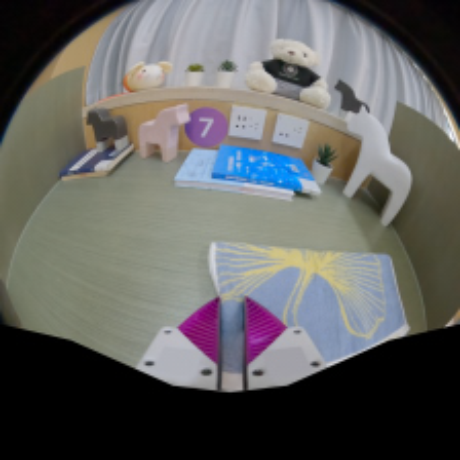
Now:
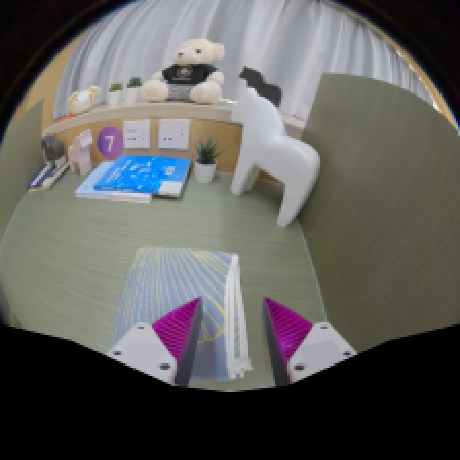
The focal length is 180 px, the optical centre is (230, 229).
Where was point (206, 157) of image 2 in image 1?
[323, 160]
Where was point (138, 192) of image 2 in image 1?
[280, 186]
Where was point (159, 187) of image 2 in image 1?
[301, 184]
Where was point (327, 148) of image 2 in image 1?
[411, 167]
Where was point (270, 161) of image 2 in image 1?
[384, 172]
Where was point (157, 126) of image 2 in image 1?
[274, 119]
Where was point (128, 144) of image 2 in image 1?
[235, 132]
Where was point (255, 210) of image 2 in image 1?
[366, 212]
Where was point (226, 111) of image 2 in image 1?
[339, 120]
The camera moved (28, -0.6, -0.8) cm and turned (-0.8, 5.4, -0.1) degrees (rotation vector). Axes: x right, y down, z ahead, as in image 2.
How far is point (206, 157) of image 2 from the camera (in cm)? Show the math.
In image 1: (323, 160)
Lens distortion: too large to triangulate
Estimated depth ~ 43.6 cm
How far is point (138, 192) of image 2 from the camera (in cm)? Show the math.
In image 1: (280, 186)
Lens distortion: too large to triangulate
Estimated depth ~ 37.1 cm
